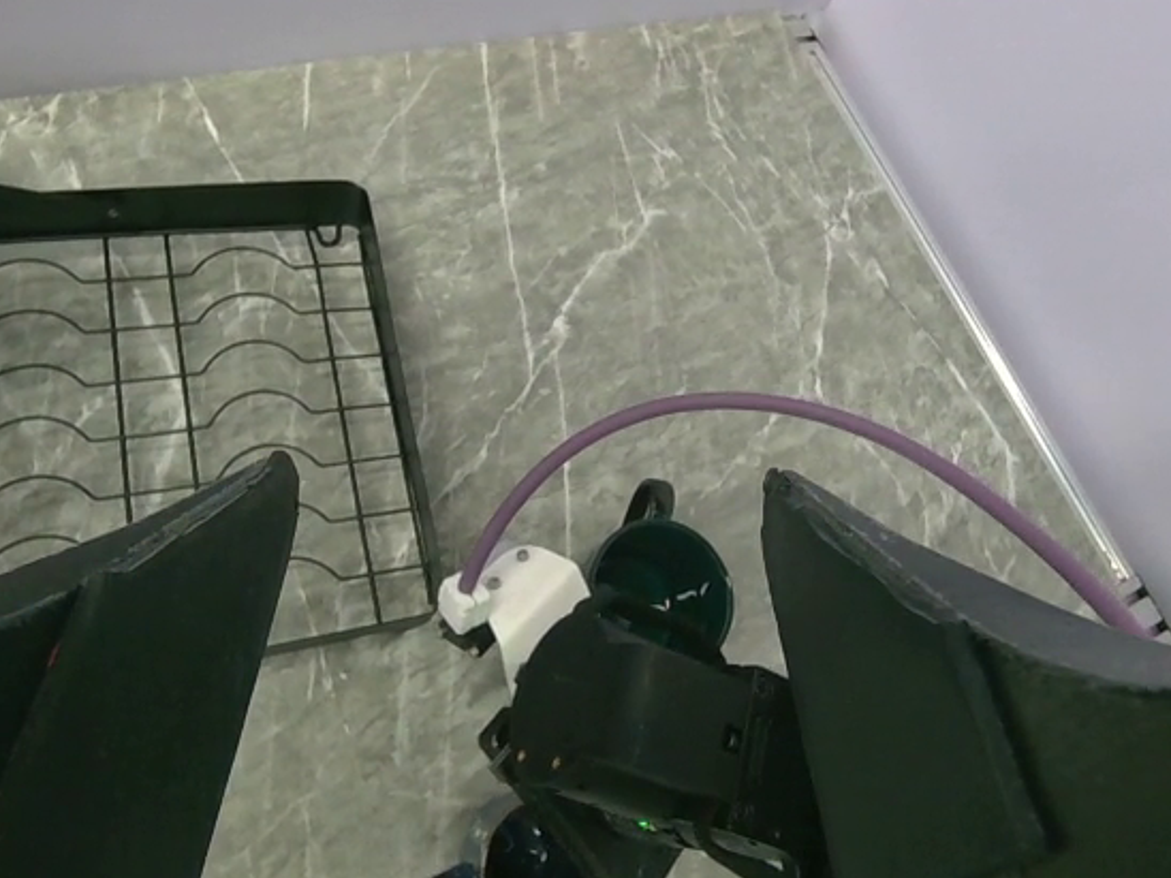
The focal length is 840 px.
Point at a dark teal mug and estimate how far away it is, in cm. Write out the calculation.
Pixel: (661, 582)
Edges: (618, 530), (732, 588)
Size in pixels = √((732 − 618)² + (588 − 530)²) = 128 px
Physical size ≈ 7.7 cm
Depth = focal length × physical size / size in pixels = 840 × 7.7 / 128 = 50.5 cm
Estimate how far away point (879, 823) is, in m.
0.09
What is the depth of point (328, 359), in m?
0.55
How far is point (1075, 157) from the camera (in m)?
0.68
